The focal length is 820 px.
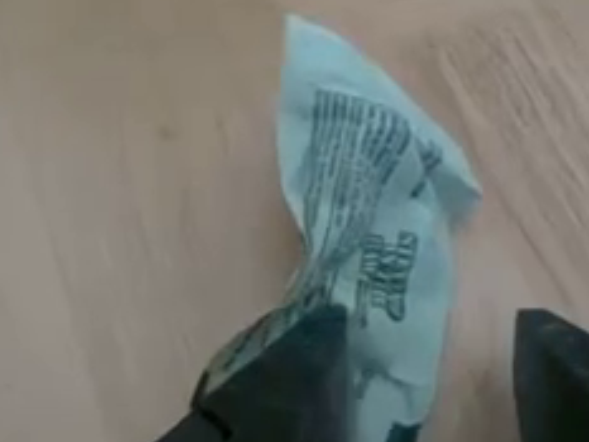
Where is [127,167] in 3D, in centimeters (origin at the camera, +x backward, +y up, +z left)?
(-10.5, 0.7, 2.1)

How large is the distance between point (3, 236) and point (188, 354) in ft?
0.085

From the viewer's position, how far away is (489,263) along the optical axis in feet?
0.342

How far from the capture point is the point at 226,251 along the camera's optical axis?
0.332 ft

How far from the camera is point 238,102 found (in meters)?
0.111

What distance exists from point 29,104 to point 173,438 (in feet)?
0.179

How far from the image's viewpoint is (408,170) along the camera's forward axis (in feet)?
0.319

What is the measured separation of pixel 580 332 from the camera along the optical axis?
0.310ft

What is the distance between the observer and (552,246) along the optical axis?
0.106 metres

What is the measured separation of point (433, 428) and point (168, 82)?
57 millimetres

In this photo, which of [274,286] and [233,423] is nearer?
[233,423]

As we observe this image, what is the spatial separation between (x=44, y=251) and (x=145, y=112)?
0.075 ft

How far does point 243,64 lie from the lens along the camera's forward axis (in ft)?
0.375

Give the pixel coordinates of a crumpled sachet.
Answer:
(362, 258)

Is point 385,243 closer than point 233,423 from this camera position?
No

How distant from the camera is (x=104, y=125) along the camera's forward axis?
107 millimetres

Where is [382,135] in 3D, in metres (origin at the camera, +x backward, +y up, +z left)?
(-0.097, 0.010, -0.011)

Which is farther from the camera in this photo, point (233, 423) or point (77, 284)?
point (77, 284)
